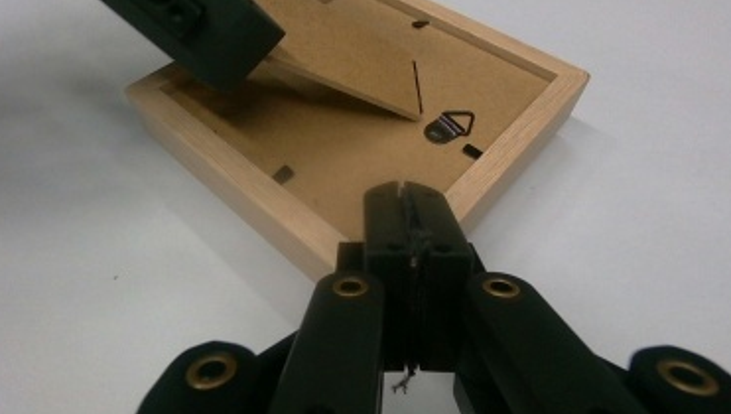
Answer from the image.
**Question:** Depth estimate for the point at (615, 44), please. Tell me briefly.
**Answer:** That's 21.9 centimeters.

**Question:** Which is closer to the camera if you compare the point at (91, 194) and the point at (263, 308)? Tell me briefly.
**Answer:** That would be the point at (263, 308).

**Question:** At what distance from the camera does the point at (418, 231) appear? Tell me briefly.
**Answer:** Approximately 7.4 centimeters.

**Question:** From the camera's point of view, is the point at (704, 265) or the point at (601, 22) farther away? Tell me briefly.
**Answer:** The point at (601, 22), by depth.

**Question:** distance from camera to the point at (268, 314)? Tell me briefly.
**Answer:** 13.4 centimeters.

